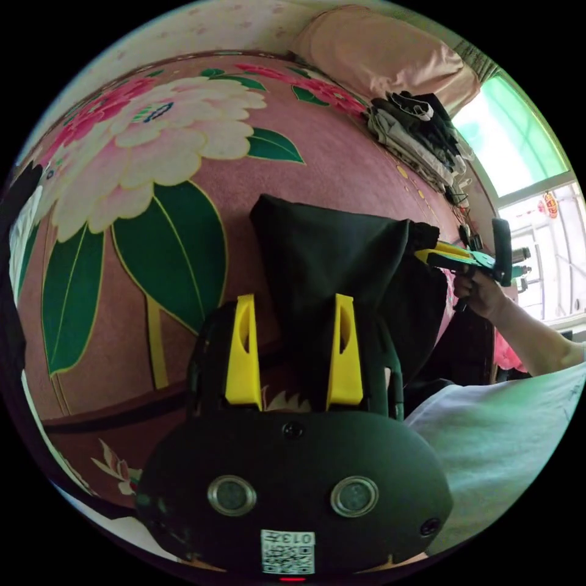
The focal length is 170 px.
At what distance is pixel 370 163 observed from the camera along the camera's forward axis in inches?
12.31

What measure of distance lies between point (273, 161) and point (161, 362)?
29.4cm

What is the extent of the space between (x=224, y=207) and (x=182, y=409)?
0.22 m

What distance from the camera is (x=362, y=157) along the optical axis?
306 mm

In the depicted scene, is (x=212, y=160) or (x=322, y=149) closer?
(x=212, y=160)

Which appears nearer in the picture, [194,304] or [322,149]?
[194,304]

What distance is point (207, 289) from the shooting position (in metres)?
0.16

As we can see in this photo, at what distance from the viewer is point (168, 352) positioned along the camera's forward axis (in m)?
0.13

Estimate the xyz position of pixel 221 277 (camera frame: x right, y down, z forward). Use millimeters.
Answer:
(-74, -21, 163)

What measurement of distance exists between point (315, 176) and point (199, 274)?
227 millimetres

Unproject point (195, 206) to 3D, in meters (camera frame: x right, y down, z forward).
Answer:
(-0.114, -0.105, 0.161)

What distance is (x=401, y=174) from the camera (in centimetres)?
37.3

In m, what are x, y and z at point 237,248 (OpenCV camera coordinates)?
(-0.061, -0.052, 0.173)

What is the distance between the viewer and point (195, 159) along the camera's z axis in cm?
16.6

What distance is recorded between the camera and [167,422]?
11.8cm

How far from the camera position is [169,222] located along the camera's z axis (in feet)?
0.49

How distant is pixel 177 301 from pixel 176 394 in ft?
0.30

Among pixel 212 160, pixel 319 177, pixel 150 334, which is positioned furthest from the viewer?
pixel 319 177

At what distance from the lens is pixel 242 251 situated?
0.17 metres

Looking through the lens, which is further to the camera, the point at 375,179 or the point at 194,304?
the point at 375,179

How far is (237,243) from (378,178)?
14.05 inches

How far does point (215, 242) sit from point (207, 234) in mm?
14

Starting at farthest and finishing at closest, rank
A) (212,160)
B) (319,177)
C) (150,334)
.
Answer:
(319,177) → (212,160) → (150,334)
